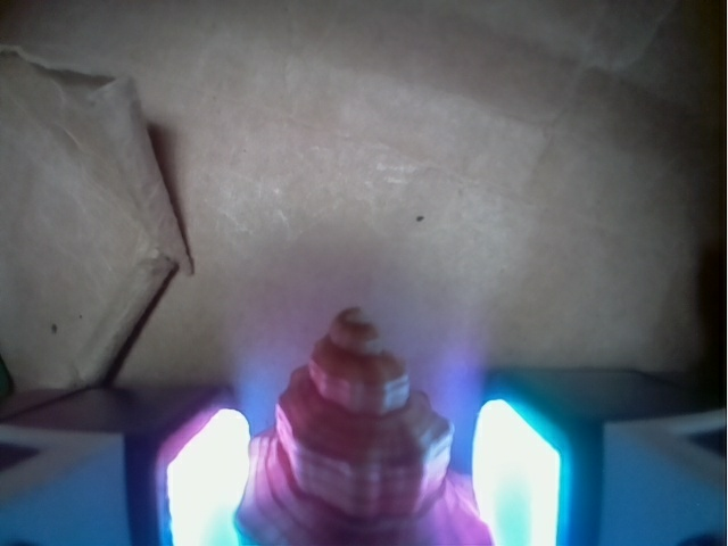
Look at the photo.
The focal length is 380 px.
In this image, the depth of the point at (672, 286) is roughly 6 cm.
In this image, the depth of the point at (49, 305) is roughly 6 cm.
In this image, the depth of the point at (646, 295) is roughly 6 cm.
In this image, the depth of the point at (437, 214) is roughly 6 cm.
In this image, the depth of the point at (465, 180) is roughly 6 cm.
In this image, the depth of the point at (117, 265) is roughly 6 cm.
